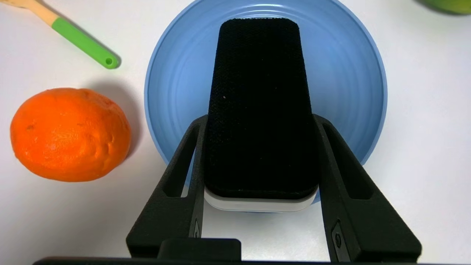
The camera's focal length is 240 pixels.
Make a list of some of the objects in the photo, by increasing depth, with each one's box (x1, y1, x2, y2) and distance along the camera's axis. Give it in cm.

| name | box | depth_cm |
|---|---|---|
| blue plate | [145, 0, 387, 163] | 22.0 |
| green handled wooden utensil | [0, 0, 119, 69] | 23.4 |

